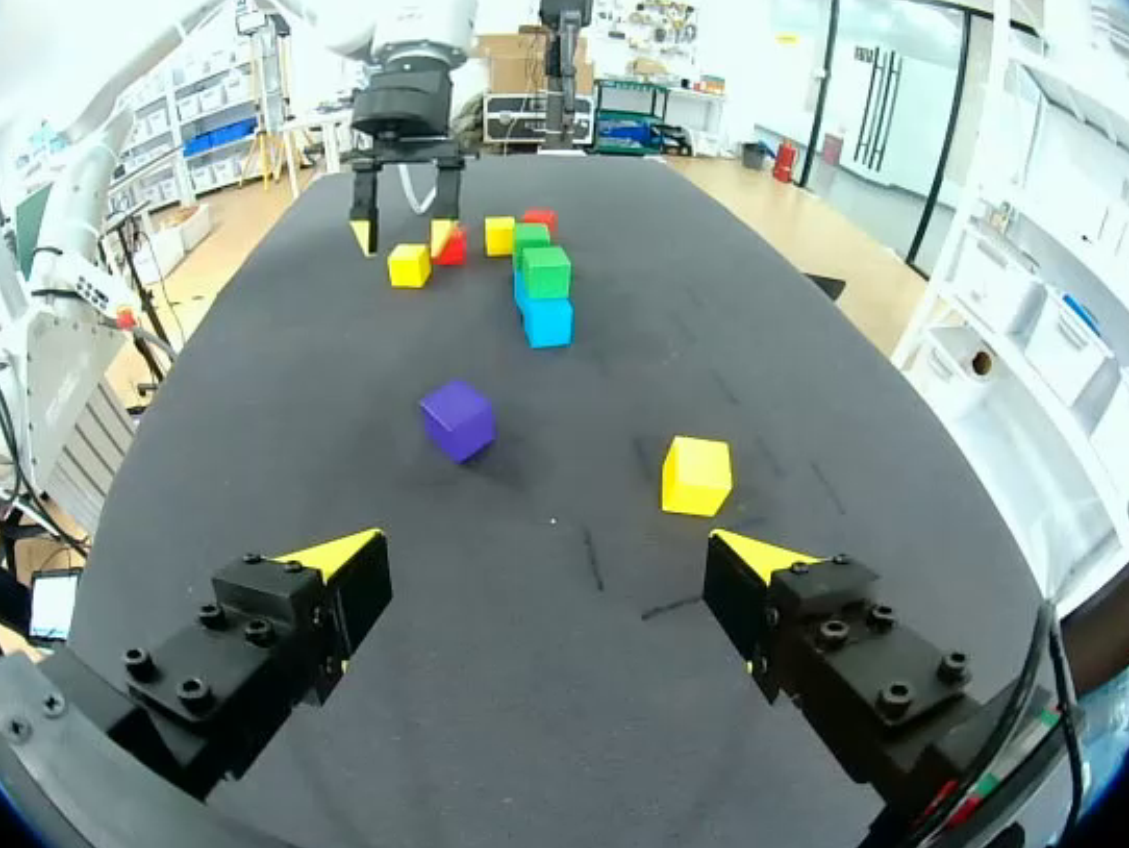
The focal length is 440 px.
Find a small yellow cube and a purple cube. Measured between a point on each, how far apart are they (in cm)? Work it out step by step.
Small yellow cube: pixel (496, 226), depth: about 42.2 cm
Purple cube: pixel (459, 417), depth: about 22.7 cm
Difference across the image: about 17.7 cm
Depth difference = 42.2 - 22.7 = 19.5 cm
Total distance = sqrt(difference across the image^2 + depth difference^2) = sqrt(17.7^2 + 19.5^2) = 26.3 cm
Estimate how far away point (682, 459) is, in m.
0.213
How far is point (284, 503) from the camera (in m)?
0.207
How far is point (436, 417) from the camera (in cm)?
22.7
